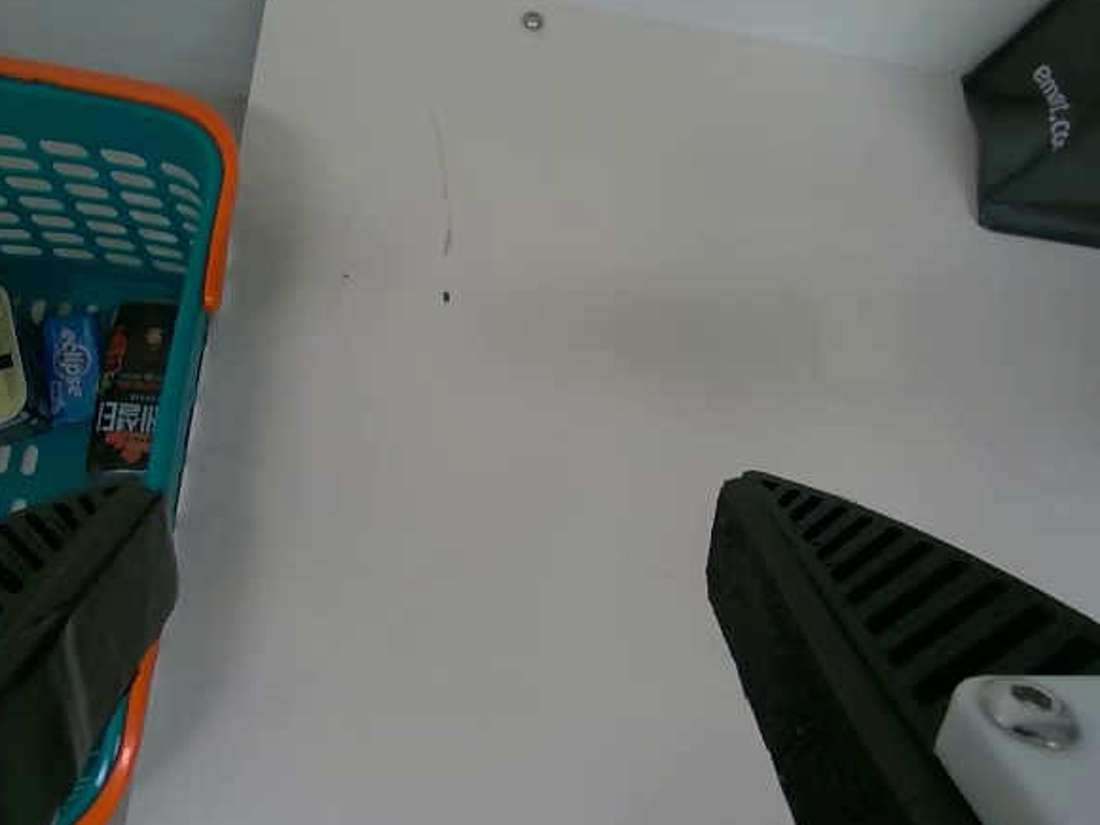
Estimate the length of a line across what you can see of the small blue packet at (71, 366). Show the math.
Actual size ≈ 7.6 cm
Opposite edges: (69, 315), (75, 422)
Apparent size = √((75 − 69)² + (422 − 315)²) = 107 px
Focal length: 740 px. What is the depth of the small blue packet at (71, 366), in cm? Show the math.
Distance = focal length × actual size ÷ apparent size = 740 × 7.6 ÷ 107 = 52.6 cm
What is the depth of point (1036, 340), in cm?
48.4
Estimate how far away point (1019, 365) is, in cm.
47.7
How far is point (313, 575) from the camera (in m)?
0.38
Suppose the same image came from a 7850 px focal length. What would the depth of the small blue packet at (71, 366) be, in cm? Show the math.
Distance = focal length × actual size ÷ apparent size = 7850 × 7.6 ÷ 107 = 557.6 cm
